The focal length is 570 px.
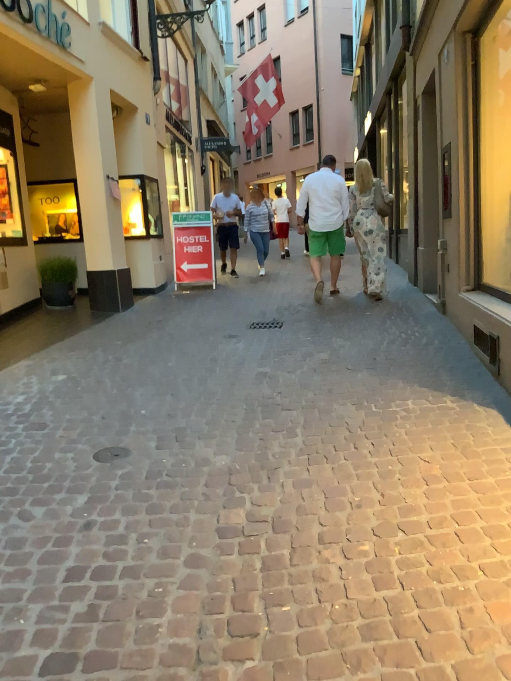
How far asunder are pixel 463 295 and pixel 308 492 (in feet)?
9.48

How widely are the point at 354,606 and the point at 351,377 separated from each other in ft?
7.75

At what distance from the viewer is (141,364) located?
4770 millimetres

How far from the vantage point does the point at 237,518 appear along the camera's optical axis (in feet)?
7.85

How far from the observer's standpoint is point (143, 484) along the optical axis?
2732 mm

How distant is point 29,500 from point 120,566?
29.1 inches

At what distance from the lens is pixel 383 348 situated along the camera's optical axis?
4.72 meters

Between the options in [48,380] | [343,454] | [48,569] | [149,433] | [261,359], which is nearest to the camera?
[48,569]

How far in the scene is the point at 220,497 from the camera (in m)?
2.58

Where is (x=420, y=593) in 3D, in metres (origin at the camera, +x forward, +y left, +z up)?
(1.83, -0.53, -0.84)

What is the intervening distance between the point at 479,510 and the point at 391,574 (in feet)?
1.76

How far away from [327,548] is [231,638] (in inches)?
20.9

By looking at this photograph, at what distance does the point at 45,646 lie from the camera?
5.67ft

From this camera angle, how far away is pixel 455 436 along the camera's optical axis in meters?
2.92

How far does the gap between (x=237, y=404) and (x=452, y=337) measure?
2.10 metres

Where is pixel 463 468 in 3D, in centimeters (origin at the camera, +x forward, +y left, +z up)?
(259, -95, -62)

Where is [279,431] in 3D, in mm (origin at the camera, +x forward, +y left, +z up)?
(3277, -145, -565)

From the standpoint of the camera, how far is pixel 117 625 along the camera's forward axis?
1815 mm

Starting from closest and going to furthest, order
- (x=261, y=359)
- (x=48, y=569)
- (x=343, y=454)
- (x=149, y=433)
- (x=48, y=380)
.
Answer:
1. (x=48, y=569)
2. (x=343, y=454)
3. (x=149, y=433)
4. (x=48, y=380)
5. (x=261, y=359)

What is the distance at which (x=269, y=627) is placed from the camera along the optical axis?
5.80 ft

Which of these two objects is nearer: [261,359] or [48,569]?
[48,569]

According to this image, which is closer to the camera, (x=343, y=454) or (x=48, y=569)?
(x=48, y=569)
